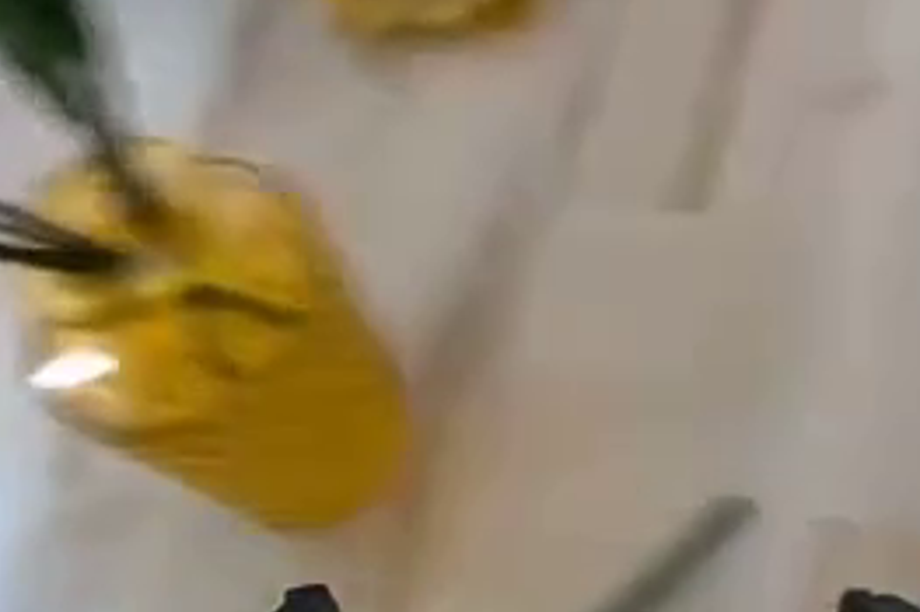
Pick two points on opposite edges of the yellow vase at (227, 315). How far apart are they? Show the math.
Physical size ~ 6.8 cm
Opposite edges: (152, 462), (292, 192)
Apparent size = sqrt((292 - 152)**2 + (462 - 192)**2) = 304 px
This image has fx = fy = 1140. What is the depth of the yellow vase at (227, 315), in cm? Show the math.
Depth = focal length * physical size / apparent size = 1140 * 6.8 / 304 = 25.5 cm
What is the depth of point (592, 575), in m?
0.277
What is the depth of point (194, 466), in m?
0.258
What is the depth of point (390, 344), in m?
0.321
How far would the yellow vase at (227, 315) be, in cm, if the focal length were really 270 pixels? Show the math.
Depth = focal length * physical size / apparent size = 270 * 6.8 / 304 = 6.0 cm
